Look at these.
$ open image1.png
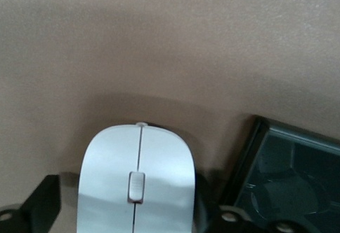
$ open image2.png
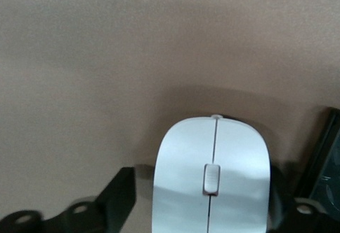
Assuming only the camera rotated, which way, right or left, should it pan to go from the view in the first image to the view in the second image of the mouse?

left

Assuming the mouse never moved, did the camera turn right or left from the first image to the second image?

left

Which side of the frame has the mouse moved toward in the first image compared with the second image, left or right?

left

